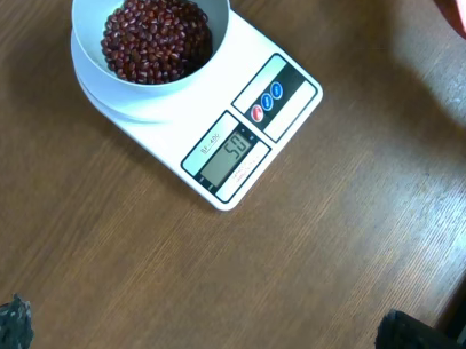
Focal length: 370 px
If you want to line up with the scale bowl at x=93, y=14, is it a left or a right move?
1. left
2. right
1
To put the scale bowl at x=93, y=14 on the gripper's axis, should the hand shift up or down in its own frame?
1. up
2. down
1
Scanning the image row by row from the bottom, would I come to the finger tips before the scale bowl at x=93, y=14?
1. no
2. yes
2
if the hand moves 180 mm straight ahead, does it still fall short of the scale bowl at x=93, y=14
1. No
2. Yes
2
